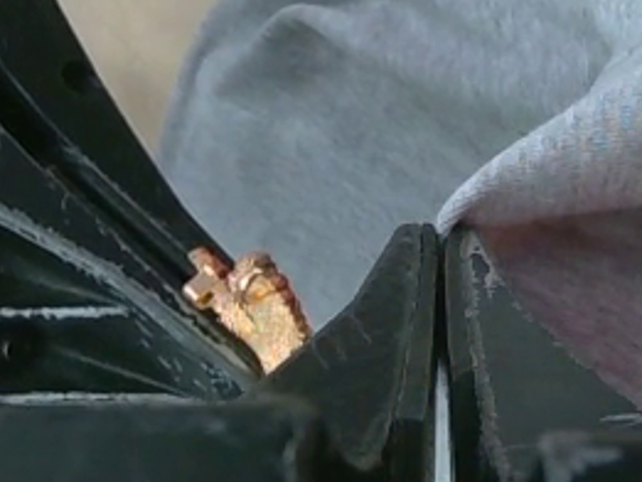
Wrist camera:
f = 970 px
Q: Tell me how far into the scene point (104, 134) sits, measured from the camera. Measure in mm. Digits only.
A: 212
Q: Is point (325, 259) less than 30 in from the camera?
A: Yep.
